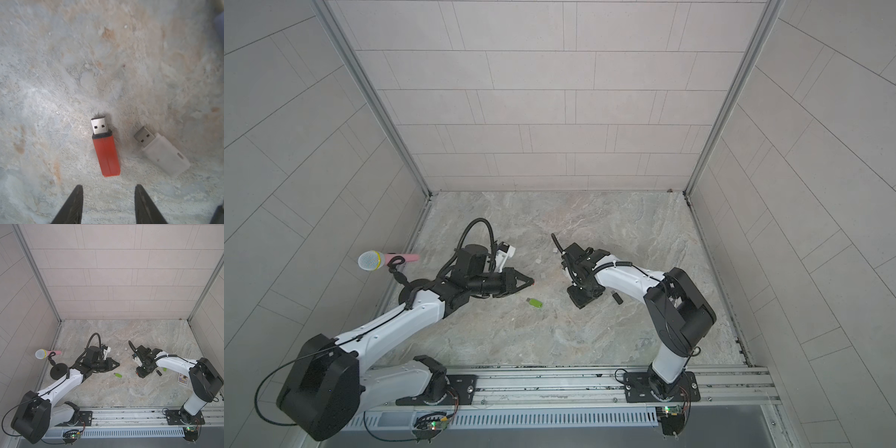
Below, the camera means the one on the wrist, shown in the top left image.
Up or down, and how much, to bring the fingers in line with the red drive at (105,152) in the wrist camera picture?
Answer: up: 1.3cm
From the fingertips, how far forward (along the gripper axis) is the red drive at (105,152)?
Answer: around 2.4cm
